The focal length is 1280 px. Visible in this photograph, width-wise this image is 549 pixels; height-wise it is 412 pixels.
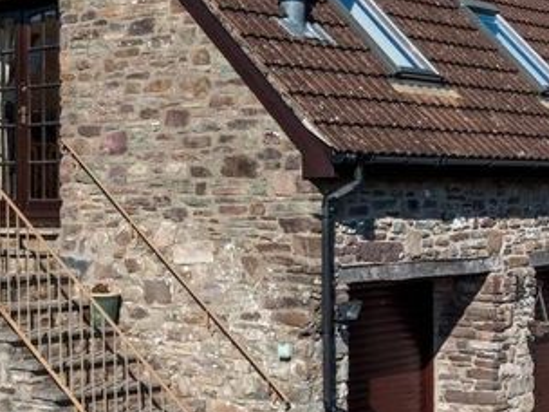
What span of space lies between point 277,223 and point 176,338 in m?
1.62

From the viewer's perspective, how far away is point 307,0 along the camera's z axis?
40.6 ft

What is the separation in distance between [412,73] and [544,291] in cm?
413

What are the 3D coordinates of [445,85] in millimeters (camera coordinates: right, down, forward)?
(1735, -1231, 13263)

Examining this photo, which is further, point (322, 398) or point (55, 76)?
point (55, 76)

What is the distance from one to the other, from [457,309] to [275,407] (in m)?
2.96

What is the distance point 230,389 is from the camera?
11.5m

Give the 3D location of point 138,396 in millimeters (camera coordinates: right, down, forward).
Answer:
(-1230, 1714, 11582)

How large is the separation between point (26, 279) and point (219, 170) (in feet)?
7.06

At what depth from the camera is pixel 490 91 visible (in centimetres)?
1398

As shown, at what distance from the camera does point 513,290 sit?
13.4m

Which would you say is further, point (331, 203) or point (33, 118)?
point (33, 118)

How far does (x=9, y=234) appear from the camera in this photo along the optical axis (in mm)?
12593

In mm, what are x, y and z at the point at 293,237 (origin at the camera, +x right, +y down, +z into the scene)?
(156, 266, 10955)

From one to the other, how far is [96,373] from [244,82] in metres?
3.01

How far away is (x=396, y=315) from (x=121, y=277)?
9.53 feet

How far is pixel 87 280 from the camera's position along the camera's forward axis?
12534 millimetres

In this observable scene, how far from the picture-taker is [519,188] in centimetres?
1356

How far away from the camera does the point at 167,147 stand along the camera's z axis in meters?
11.9

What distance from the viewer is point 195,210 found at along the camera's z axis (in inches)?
458
